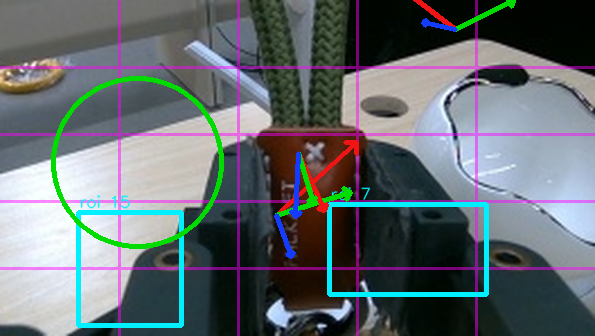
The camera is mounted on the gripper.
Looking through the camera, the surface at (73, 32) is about 1.33 metres away.
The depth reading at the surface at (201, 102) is 1.77 metres.
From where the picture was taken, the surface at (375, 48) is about 1.57 metres away.
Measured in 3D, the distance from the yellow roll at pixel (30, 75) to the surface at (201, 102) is 0.70 metres.
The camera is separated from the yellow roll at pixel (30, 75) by 1.84 metres.
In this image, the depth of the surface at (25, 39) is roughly 1.28 metres.
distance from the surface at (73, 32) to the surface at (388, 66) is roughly 1.08 metres
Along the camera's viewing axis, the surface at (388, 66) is 0.59 metres out.
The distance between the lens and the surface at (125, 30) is 1.40 metres.
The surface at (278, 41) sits 0.09 metres from the camera.
